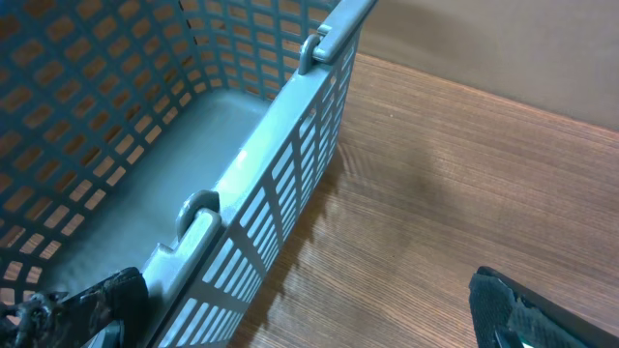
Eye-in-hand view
Q1. Camera view: the grey plastic lattice basket at [121, 68] left or right of the gripper?
A1. Left

Q2. 0.17 meters forward along the gripper axis — would that still leave it short of the grey plastic lattice basket at [121, 68]? Yes or no?
A2. Yes

Q3. which way in the cam pic up or down so the jaws face the grey plastic lattice basket at [121, 68]
A3. Up

